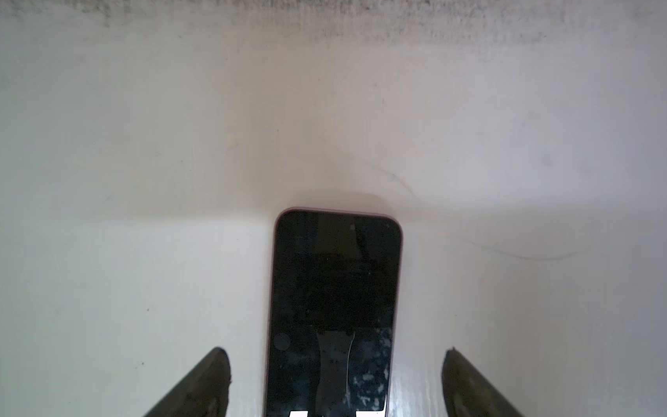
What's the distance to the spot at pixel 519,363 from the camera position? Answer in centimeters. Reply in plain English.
From where the picture was taken, the spot at pixel 519,363 is about 15.4cm away.
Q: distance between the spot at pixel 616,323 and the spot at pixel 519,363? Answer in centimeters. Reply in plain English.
As the crow flies, the spot at pixel 616,323 to the spot at pixel 519,363 is 6.3cm.
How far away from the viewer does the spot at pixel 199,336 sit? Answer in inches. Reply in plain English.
Measured from the camera, the spot at pixel 199,336 is 6.0in away.
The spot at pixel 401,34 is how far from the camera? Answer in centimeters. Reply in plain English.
The distance from the camera to the spot at pixel 401,34 is 15.2cm.
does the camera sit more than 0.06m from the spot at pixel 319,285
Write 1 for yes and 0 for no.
1
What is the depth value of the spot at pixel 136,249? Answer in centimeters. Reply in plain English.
In this image, the depth of the spot at pixel 136,249 is roughly 15.2cm.
